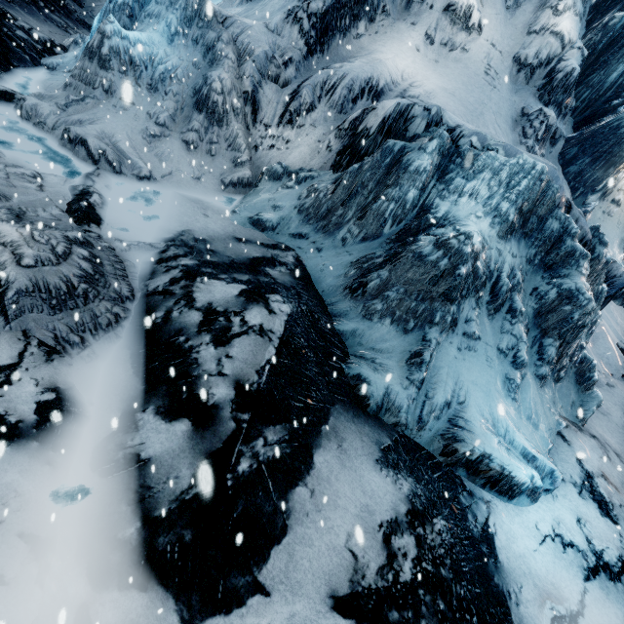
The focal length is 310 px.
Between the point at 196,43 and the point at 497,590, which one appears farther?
the point at 196,43

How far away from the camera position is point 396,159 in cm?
958

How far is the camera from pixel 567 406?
968 centimetres

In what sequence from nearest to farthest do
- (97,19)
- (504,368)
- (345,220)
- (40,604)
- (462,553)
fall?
(40,604)
(462,553)
(504,368)
(345,220)
(97,19)

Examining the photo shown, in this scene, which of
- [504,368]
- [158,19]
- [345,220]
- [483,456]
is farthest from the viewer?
[158,19]

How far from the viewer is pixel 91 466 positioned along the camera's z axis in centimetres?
454

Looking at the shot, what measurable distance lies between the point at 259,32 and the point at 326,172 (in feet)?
19.9

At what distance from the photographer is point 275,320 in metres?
6.19

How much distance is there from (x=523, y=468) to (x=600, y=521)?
2811 mm

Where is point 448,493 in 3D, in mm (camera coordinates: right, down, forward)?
(2582, 3451, 5922)

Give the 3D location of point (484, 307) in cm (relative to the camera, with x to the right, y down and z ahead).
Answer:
(477, -12, 865)

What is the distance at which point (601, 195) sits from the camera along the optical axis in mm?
17375

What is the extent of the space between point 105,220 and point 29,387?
16.3 feet

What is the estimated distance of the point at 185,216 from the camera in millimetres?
9383

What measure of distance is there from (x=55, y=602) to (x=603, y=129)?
85.3 feet

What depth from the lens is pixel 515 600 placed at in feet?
17.6

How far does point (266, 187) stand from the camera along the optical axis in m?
11.5

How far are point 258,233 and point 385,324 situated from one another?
5093mm

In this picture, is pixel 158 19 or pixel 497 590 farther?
pixel 158 19

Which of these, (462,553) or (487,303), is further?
(487,303)

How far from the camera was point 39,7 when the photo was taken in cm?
1484

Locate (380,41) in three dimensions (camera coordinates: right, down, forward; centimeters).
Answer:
(332, -1306, 1506)

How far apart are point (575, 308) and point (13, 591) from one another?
12515 millimetres
